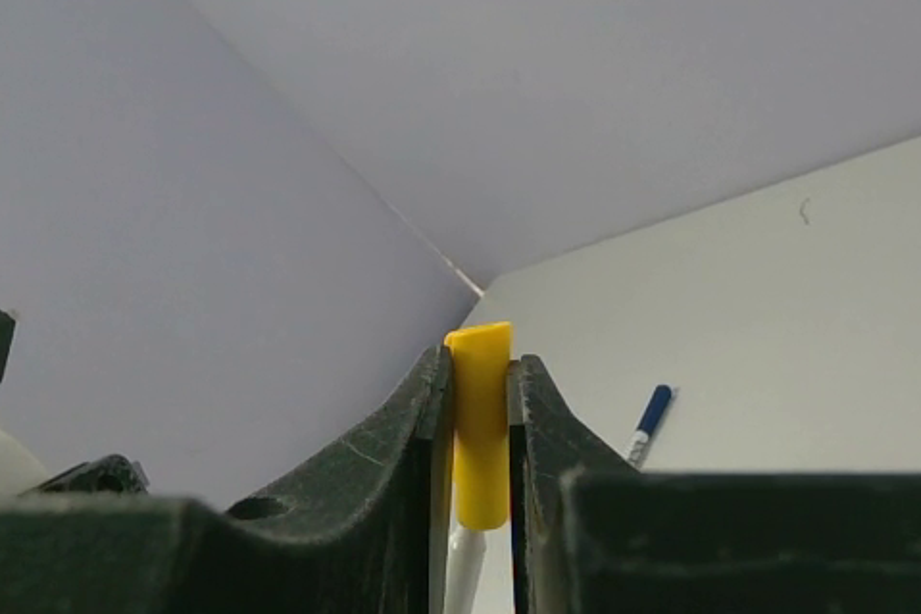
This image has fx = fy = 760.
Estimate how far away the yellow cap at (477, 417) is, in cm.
15.8
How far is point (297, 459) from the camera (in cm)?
86.9
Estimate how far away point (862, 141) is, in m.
0.612
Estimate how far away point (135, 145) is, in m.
0.829
